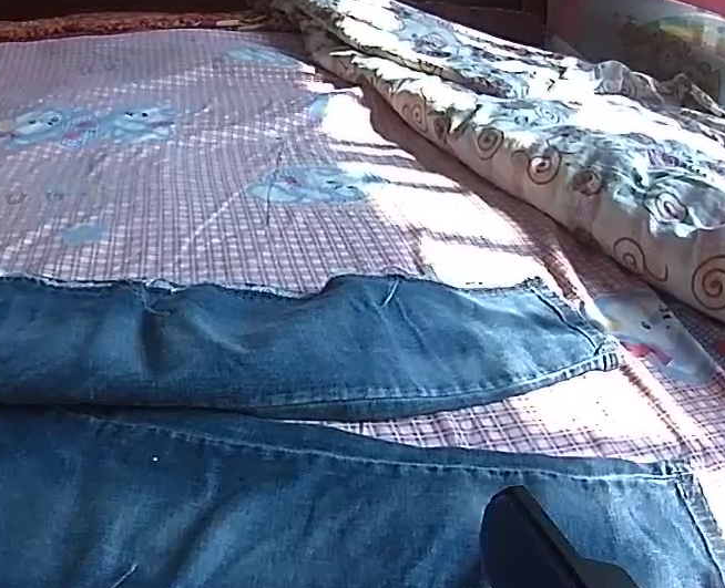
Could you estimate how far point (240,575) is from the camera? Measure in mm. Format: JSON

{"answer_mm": 333}

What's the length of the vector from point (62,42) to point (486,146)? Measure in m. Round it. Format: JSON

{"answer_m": 0.94}

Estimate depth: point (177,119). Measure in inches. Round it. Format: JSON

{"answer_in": 40}

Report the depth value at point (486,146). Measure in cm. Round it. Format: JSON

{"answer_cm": 91}

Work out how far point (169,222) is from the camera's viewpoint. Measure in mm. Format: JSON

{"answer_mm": 693}

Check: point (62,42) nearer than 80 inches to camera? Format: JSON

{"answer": true}

